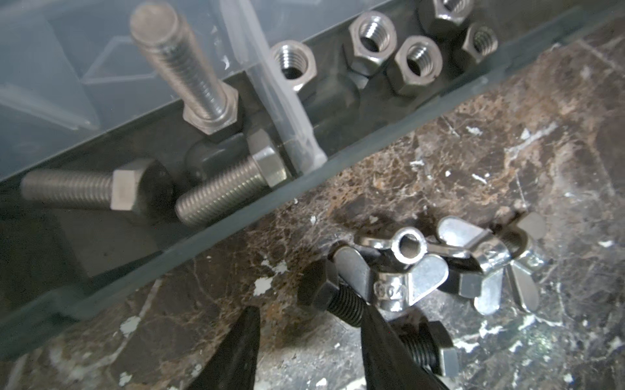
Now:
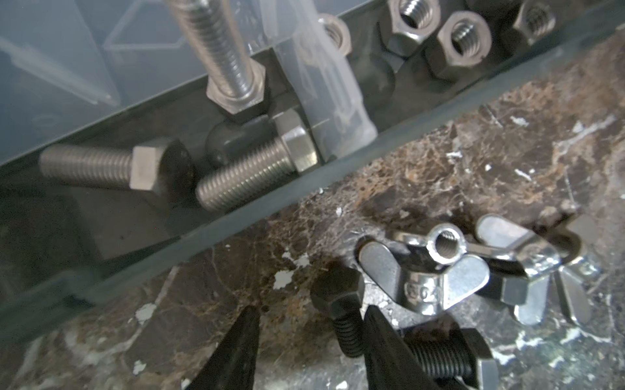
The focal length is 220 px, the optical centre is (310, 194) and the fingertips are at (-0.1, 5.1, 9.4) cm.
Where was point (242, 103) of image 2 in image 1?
[217, 124]
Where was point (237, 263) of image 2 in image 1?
[218, 272]
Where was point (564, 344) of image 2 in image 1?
[522, 330]
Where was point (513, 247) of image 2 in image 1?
[469, 246]
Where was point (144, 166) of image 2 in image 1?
[124, 188]
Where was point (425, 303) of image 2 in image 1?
[392, 301]
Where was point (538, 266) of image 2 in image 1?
[491, 261]
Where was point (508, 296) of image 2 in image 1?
[465, 290]
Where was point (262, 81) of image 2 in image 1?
[235, 103]
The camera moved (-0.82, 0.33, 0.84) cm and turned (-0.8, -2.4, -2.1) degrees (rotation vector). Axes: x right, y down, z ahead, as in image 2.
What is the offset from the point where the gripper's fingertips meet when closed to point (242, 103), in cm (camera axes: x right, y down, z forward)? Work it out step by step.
In image 1: (217, 124)
Lens distortion: small
Without the rotation = (217, 124) rotated by (0.8, 2.4, 2.1) degrees = (230, 119)
Disparity in y = 119 - 103 = 16 px
Pixels from centre = 119 - 194 = -75 px
Depth = (focal length * move down - pixels from centre * move ahead) / disparity = (220 * 0.33 - (-75) * 0.84) / 16 = (72.6 - (-63)) / 16 = 135.6 / 16 = 8.5 cm
Right of the camera ~ -2.6 cm
Down from the camera ~ -3.3 cm
From the fingertips = (right, down, depth) - fingertips = (-2.6, -3.3, 8.5) - (-0.1, 5.1, 9.4) = (-2.5, -8.4, -0.9) cm
Would the fingertips close on that exact spot? no
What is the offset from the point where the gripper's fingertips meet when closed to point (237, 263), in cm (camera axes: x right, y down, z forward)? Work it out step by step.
In image 1: (218, 272)
Lens distortion: small
Without the rotation = (218, 272) rotated by (0.8, 2.4, 2.1) degrees = (226, 264)
Disparity in x = 226 - 237 = -11 px
Pixels from centre = 226 - 310 = -84 px
Depth = (focal length * move right - pixels from centre * move ahead) / disparity = (220 * (-0.82) - (-84) * 0.84) / (-11) = (-180.4 - (-70.56)) / (-11) = -109.84 / (-11) = 10.0 cm
Right of the camera ~ -3.3 cm
Down from the camera ~ 2.9 cm
From the fingertips = (right, down, depth) - fingertips = (-3.3, 2.9, 10.0) - (-0.1, 5.1, 9.4) = (-3.2, -2.2, 0.6) cm
Would the fingertips close on that exact spot? maybe
